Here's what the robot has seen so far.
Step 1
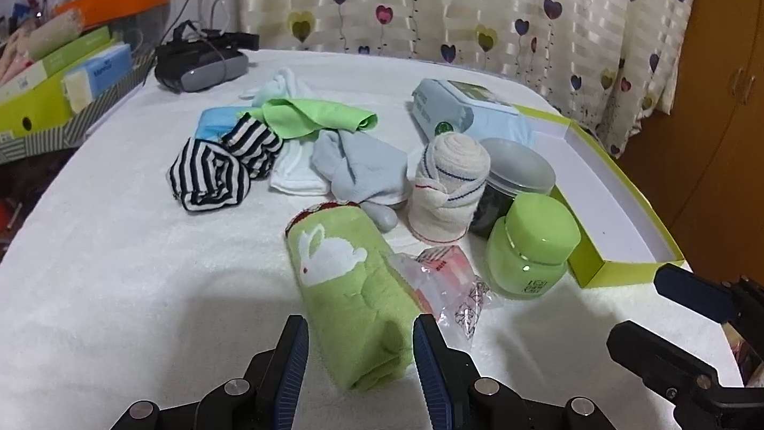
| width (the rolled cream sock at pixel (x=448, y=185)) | 5 centimetres |
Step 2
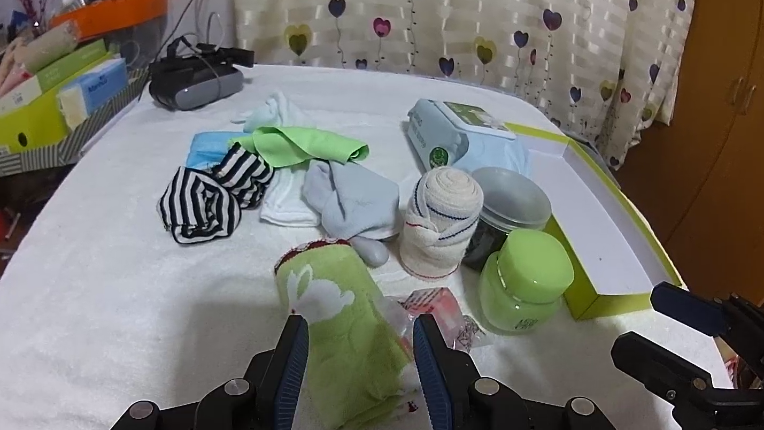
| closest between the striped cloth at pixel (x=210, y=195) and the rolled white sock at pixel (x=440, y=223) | The rolled white sock |
